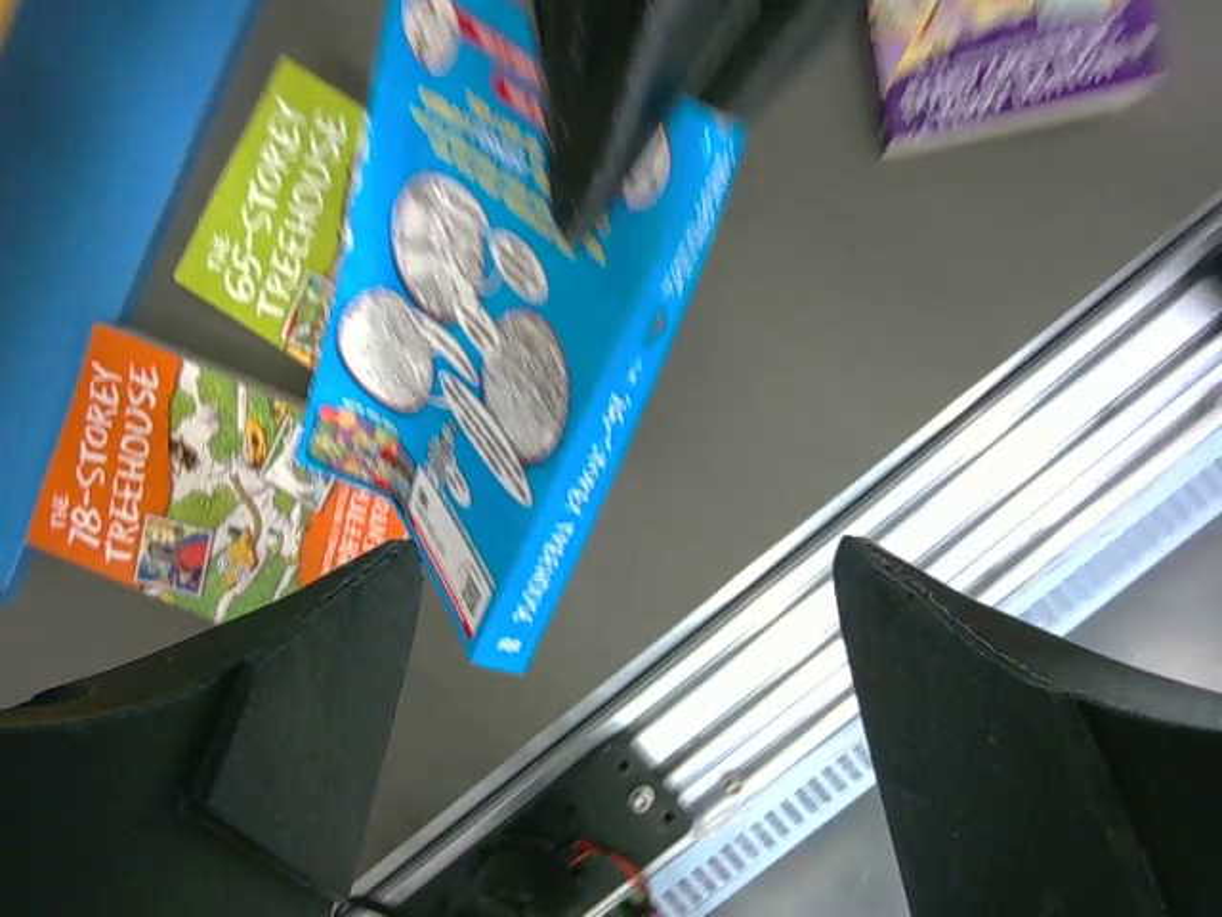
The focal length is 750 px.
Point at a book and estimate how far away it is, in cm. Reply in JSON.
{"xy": [180, 495], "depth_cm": 40.5}
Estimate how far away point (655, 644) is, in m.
0.429
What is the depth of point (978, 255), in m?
0.408
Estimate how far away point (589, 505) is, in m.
0.230
